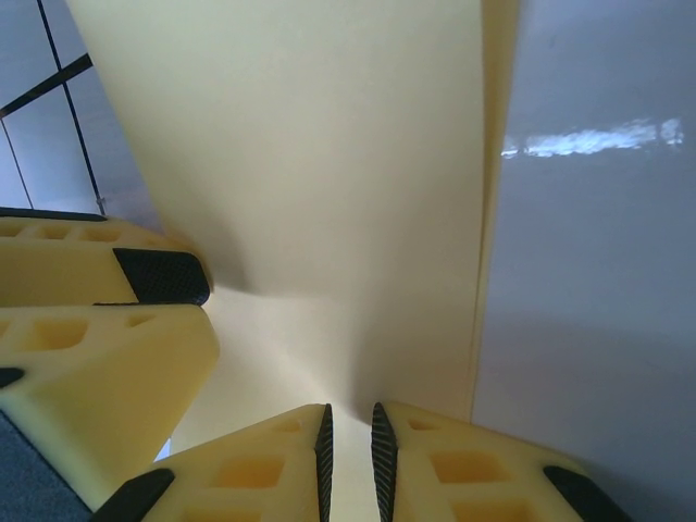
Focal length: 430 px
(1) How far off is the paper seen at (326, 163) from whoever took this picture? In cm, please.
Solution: 7.8 centimeters.
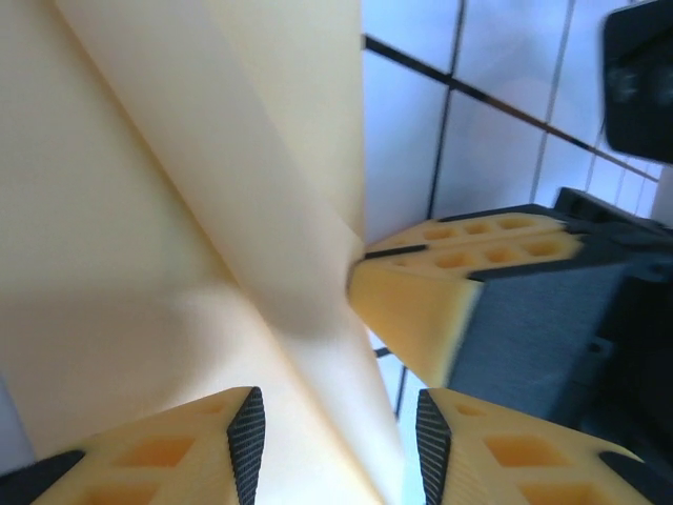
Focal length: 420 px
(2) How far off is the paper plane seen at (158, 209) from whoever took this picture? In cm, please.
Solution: 8.6 centimeters.
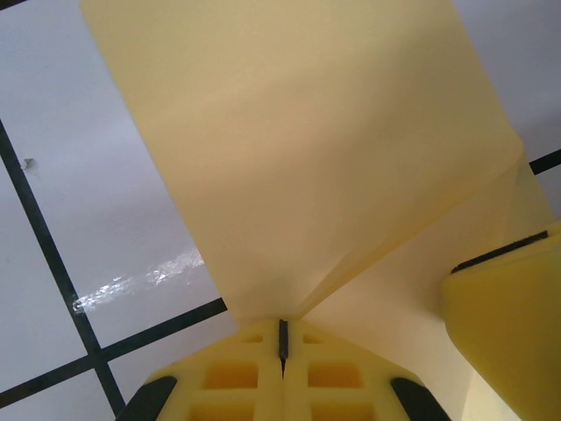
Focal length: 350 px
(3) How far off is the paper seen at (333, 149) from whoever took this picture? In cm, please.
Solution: 9.8 centimeters.
